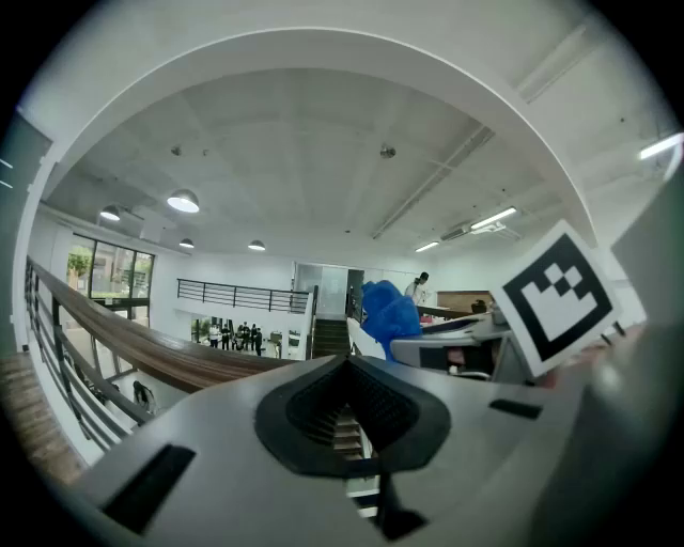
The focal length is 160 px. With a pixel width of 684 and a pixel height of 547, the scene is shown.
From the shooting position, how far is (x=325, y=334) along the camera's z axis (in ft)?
17.98

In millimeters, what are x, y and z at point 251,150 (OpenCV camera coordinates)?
(-1820, -2453, 2413)

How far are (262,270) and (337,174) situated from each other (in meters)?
4.86

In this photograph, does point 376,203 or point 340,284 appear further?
point 340,284

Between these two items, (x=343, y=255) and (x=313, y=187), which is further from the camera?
(x=343, y=255)

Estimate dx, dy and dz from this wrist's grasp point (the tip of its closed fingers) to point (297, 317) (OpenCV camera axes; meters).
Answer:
(-1.868, 1.589, 5.957)

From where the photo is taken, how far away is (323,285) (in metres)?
8.15

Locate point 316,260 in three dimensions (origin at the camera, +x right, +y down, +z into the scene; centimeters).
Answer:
(-113.8, -63.1, 638.9)

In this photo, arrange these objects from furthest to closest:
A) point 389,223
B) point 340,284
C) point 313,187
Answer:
point 340,284, point 389,223, point 313,187

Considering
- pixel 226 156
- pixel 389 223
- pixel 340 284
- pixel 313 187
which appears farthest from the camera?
pixel 340 284

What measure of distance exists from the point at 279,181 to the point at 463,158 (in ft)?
12.79

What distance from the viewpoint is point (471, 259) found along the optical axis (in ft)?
15.66

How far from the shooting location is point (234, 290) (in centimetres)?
582.8

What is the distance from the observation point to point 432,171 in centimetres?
269.0

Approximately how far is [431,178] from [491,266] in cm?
353.7

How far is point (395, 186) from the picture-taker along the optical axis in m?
3.42

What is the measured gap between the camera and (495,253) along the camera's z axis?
386.3 centimetres

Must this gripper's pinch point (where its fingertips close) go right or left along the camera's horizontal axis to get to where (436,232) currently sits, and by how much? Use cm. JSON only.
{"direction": "right", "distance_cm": 321.8}

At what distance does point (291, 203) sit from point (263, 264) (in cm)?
298.2

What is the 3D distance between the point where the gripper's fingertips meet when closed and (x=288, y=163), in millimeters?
3895

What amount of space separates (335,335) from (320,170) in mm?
5033

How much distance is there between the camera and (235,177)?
3145mm

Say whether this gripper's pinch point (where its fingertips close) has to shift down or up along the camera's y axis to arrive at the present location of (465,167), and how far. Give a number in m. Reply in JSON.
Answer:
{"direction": "up", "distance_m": 2.050}

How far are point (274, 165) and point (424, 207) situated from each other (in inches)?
150.49

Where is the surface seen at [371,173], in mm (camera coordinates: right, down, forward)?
(557, -2196, 3105)

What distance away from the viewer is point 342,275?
8.38 metres
